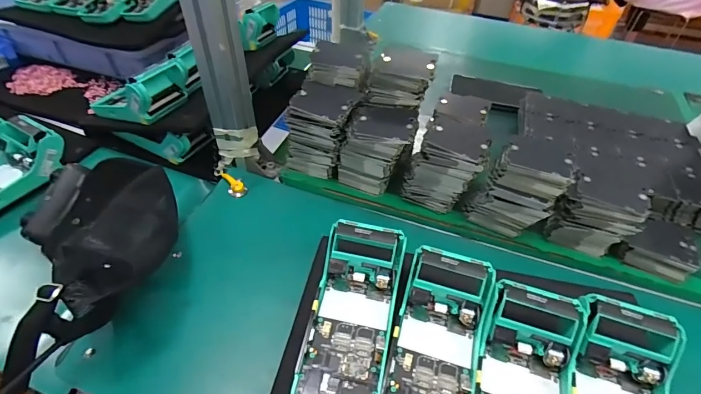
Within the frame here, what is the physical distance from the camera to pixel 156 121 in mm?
516

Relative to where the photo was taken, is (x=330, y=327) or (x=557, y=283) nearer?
(x=330, y=327)

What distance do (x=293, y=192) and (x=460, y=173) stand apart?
0.735ft

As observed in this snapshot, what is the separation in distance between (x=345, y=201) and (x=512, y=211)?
0.676 ft

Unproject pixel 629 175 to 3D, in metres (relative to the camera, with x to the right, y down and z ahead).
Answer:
(0.349, -0.027, 0.465)

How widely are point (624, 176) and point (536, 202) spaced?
0.541 feet

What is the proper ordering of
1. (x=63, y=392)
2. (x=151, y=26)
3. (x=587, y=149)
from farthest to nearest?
(x=151, y=26)
(x=587, y=149)
(x=63, y=392)

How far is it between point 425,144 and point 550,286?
230 millimetres

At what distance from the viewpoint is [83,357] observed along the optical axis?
0.34 meters

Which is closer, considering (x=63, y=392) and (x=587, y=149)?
(x=63, y=392)

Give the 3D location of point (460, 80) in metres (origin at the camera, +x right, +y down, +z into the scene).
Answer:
(0.198, -0.211, 0.671)

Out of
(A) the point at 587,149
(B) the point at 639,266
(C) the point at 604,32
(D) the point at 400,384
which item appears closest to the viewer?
(D) the point at 400,384

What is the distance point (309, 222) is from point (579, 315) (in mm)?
312

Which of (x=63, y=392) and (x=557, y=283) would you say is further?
(x=557, y=283)

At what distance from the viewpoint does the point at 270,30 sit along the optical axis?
68.6 cm

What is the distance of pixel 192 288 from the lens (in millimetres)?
414

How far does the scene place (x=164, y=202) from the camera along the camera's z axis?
395 millimetres

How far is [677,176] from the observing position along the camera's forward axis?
1.542ft

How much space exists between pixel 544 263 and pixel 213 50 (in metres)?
0.45

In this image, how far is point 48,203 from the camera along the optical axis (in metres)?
0.44

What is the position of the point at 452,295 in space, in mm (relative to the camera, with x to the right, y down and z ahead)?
(95, 92, 347)

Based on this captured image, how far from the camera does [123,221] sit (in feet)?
1.15

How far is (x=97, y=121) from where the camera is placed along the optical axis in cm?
56.5
